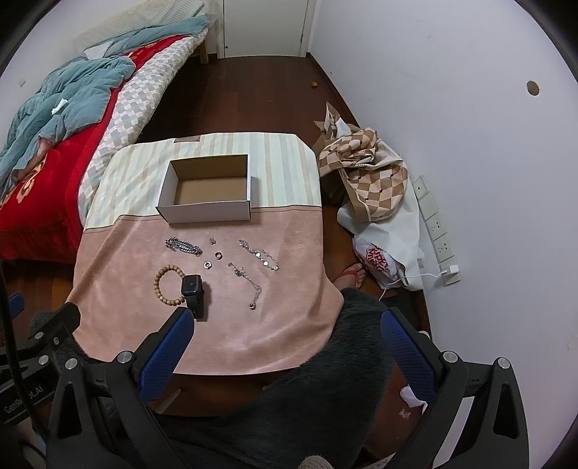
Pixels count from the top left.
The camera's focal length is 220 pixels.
Point 375,274 sits 82.9cm from the camera.
From the lens, point 353,220 is about 87.5cm away.
Of the two, point 456,313 and point 423,240, the farther is point 423,240.
